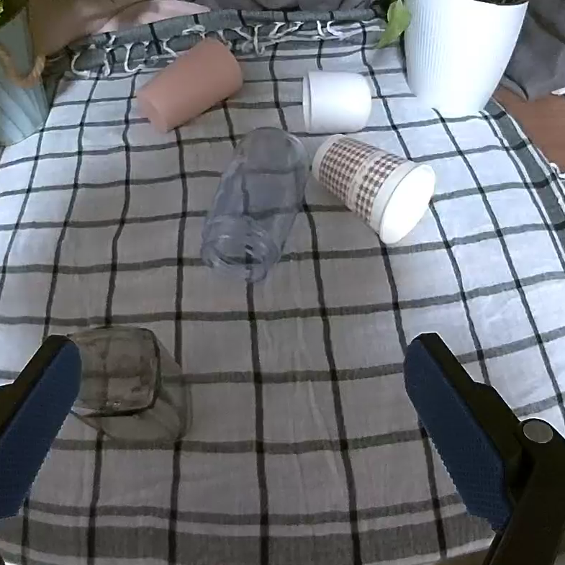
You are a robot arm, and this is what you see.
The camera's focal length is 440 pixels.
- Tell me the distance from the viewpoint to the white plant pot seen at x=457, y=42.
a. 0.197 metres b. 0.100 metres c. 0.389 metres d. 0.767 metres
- c
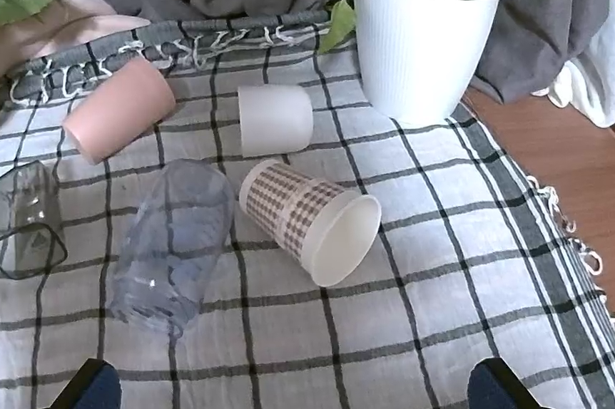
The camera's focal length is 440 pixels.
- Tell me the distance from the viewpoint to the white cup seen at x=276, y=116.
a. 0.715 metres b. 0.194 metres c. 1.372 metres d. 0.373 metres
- d
